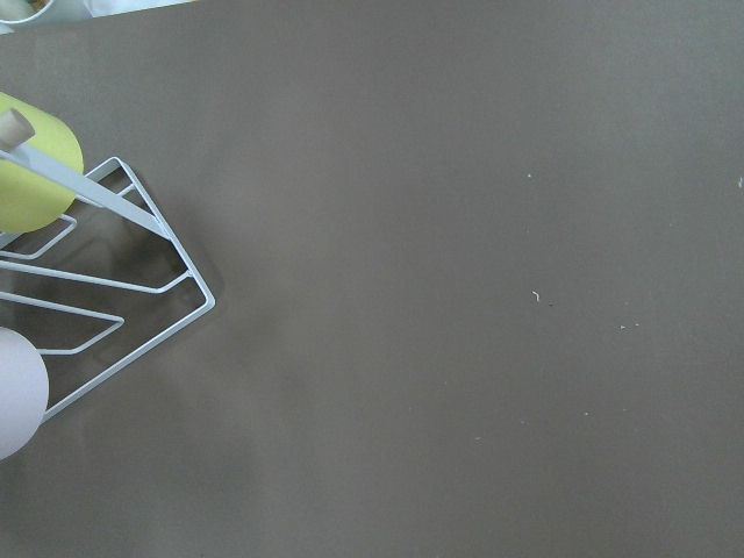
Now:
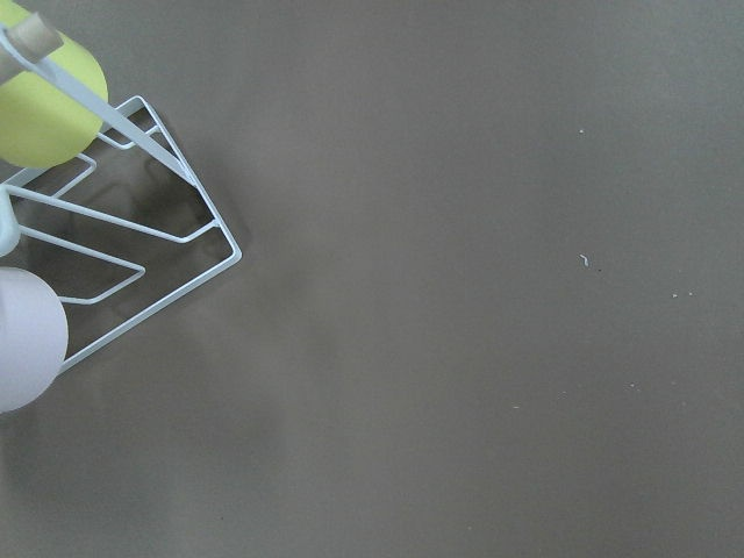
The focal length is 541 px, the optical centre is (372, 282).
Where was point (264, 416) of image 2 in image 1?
[239, 455]
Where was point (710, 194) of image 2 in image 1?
[652, 230]
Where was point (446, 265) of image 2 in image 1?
[408, 305]
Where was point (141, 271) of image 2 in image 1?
[120, 321]
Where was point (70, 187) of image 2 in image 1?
[52, 244]
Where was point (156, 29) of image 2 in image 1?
[131, 93]
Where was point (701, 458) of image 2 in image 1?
[654, 481]
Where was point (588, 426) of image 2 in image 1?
[546, 453]
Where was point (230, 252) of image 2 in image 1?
[204, 300]
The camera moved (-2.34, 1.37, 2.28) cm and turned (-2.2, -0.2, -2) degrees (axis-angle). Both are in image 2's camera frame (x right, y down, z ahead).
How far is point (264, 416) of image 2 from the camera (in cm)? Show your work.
Match in image 1: (239, 455)
Lens distortion: small
Corrected for the turn = (239, 455) rotated by (2.2, 0.2, 2) degrees = (237, 428)
Disparity in x = 237 - 264 = -27 px
Pixels from centre = 237 - 372 = -135 px
Depth = (focal length × move right - pixels from centre × move ahead) / disparity = (541 × (-2.34) - (-135) × 2.28) / (-27) = (-1265.94 - (-307.8)) / (-27) = -958.14 / (-27) = 35.5 cm
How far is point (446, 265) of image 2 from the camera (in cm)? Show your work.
Match in image 1: (408, 305)
Lens distortion: small
Corrected for the turn = (408, 305) rotated by (2.2, 0.2, 2) degrees = (409, 285)
Disparity in x = 409 - 446 = -37 px
Pixels from centre = 409 - 372 = 37 px
Depth = (focal length × move right - pixels from centre × move ahead) / disparity = (541 × (-2.34) - 37 × 2.28) / (-37) = (-1265.94 - 84.36) / (-37) = -1350.3 / (-37) = 36.5 cm
